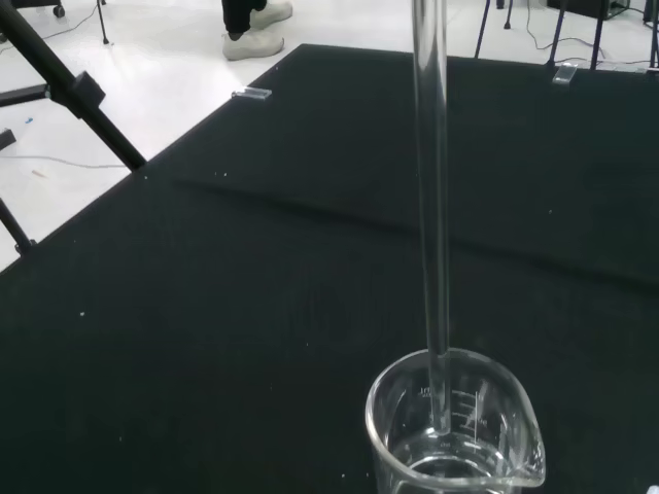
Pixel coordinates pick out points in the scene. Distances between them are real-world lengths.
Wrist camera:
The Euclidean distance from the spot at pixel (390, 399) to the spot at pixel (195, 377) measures 7.0 inches.
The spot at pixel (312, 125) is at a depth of 26.3 inches.
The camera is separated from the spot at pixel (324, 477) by 13.7 inches.
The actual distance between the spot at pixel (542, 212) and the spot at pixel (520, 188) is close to 1.4 inches.
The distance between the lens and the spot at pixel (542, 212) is 20.1 inches.
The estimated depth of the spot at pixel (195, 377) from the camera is 16.3 inches.
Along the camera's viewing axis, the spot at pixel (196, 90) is 100.1 inches out.
